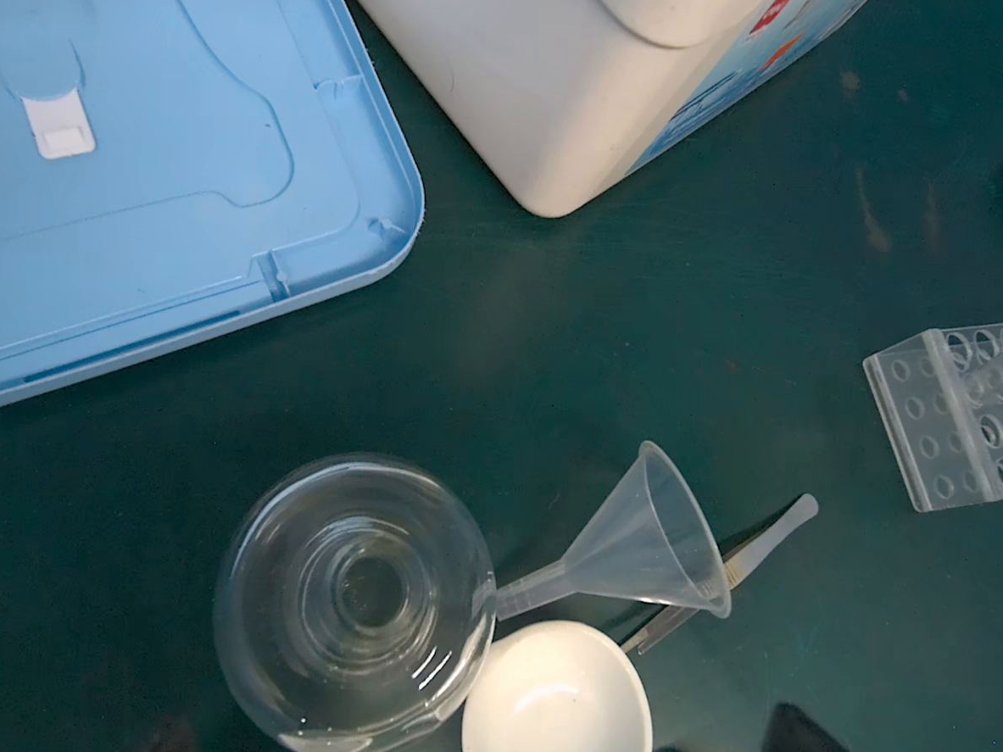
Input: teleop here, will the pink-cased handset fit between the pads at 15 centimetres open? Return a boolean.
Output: pink-cased handset not found
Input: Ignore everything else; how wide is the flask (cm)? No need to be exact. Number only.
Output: 8
